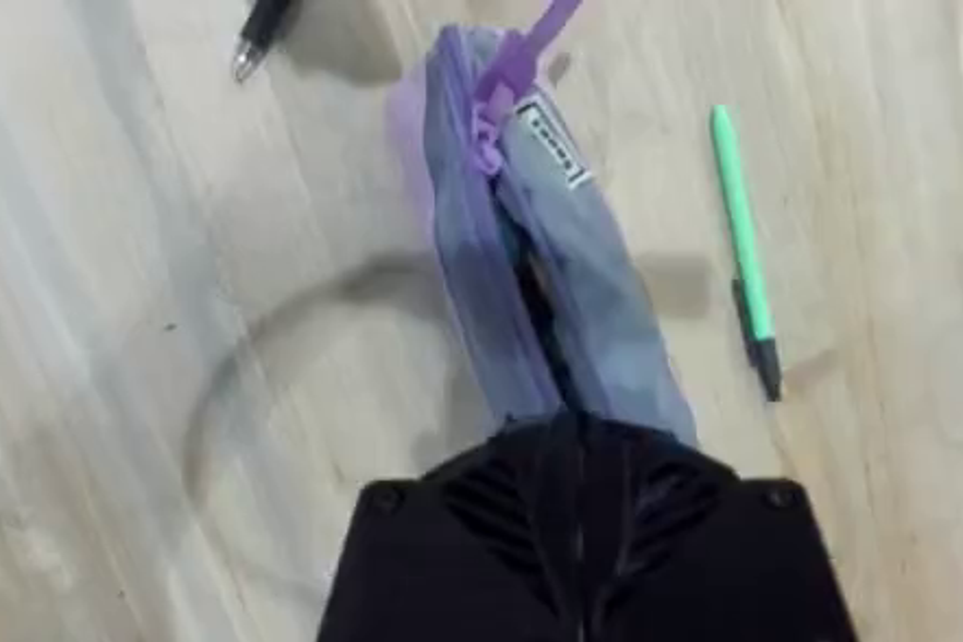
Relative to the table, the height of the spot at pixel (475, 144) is 10 centimetres.
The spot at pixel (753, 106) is 0 centimetres above the table.
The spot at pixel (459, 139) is 9 centimetres above the table.
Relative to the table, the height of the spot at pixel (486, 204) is 10 centimetres.
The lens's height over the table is 38 centimetres.
